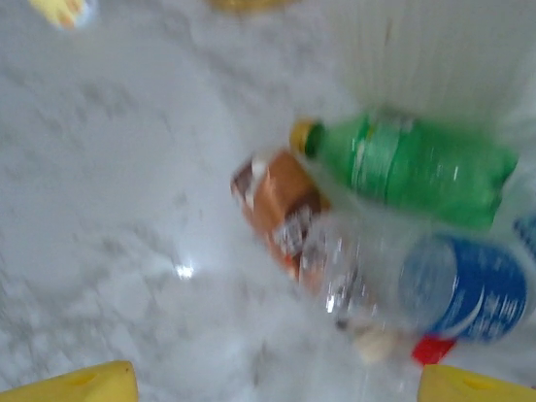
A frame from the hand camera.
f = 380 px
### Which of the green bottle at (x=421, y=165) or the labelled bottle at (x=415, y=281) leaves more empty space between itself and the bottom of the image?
the green bottle

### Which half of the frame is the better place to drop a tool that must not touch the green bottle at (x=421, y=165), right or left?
left

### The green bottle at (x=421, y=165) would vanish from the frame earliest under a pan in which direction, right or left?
left

